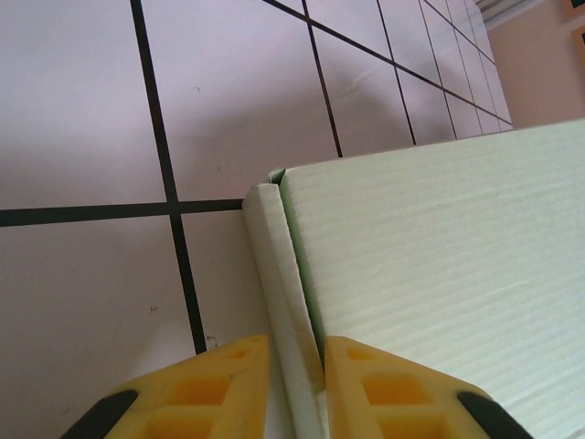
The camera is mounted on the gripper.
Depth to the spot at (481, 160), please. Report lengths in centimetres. Roughly 12.2 cm
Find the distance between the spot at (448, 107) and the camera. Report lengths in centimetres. Roughly 34.2 cm
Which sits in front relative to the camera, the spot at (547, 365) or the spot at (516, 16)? The spot at (547, 365)
